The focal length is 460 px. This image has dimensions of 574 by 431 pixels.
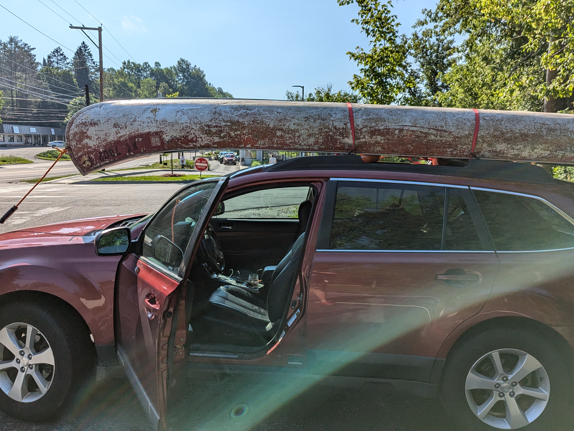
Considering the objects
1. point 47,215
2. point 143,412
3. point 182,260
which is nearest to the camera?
point 182,260

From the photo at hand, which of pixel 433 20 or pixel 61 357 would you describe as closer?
pixel 61 357

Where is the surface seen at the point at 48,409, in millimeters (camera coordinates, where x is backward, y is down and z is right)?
(-2888, 1235, -1522)

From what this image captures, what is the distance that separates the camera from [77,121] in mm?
2869

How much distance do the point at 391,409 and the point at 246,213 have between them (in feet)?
8.88

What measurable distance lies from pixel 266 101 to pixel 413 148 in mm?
974

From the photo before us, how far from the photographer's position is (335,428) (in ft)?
9.69

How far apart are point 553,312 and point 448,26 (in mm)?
18299

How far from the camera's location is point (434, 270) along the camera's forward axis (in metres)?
2.66

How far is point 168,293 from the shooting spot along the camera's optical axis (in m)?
2.37

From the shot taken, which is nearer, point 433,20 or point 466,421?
point 466,421

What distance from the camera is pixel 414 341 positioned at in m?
2.67

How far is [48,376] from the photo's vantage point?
9.66ft

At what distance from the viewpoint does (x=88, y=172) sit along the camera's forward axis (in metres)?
3.09

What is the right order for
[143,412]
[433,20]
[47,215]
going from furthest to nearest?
[433,20]
[47,215]
[143,412]

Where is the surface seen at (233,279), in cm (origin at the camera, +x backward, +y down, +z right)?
(-421, 59, -50)

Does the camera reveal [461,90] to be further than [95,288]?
Yes

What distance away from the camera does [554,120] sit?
2.78m

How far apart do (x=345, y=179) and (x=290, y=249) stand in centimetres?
104

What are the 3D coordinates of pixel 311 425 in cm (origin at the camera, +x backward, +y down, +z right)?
(-298, 137, 16)

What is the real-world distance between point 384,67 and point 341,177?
7.74 metres

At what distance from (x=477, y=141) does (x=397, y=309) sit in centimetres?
112

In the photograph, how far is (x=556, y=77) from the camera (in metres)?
9.60
